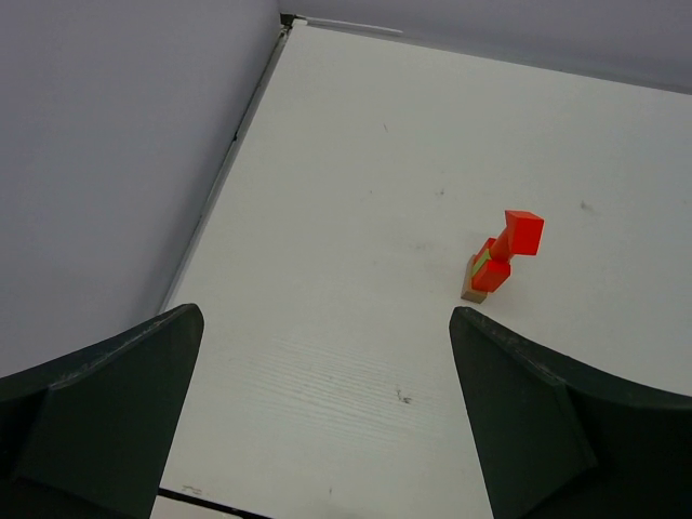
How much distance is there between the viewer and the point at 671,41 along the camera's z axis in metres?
0.624

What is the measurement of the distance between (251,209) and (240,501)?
33.7 centimetres

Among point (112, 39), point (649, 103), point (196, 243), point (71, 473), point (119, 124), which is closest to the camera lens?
point (71, 473)

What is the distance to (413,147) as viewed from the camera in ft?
1.959

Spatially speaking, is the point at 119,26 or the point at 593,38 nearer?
the point at 119,26

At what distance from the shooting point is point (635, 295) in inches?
19.75

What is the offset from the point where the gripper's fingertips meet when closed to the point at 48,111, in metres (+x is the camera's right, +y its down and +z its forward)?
(-0.219, -0.135, 0.170)

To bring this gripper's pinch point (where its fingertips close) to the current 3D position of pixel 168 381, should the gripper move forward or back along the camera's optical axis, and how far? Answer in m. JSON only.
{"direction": "back", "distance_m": 0.027}

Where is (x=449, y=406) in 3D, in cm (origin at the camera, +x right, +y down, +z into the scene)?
(11.5, 14.9, 44.8)

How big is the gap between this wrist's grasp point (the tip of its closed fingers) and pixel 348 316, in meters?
0.344

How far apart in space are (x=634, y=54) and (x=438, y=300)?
529 millimetres

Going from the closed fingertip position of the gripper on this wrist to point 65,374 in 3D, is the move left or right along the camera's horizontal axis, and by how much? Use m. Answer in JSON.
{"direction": "left", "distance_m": 0.050}

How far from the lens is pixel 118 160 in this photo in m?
0.411

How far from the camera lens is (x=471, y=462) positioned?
0.425m

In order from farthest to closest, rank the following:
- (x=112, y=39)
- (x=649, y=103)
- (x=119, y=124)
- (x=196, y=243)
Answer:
(x=649, y=103)
(x=196, y=243)
(x=119, y=124)
(x=112, y=39)

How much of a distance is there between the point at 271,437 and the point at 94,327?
215 mm

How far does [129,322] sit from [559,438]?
0.496 meters

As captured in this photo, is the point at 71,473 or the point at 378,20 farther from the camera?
the point at 378,20

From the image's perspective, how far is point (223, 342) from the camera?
47.7cm

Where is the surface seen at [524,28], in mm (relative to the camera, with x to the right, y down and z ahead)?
(290, -375, 660)

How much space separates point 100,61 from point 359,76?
40.1 centimetres

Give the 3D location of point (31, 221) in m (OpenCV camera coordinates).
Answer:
(-0.242, -0.035, 0.327)

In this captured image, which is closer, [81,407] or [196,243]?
[81,407]

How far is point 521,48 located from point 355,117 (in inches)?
12.35

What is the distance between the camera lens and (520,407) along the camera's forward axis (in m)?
0.092

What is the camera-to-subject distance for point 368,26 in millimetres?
713

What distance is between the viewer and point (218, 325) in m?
0.485
